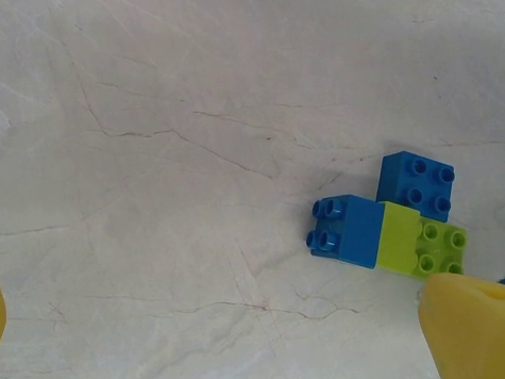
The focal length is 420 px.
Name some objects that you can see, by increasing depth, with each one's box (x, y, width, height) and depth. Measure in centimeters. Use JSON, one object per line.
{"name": "blue toy brick", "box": [306, 195, 79, 73], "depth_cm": 19.6}
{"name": "lime green toy brick", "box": [376, 202, 91, 77], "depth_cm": 20.0}
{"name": "blue toy brick", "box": [376, 151, 79, 72], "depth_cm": 22.1}

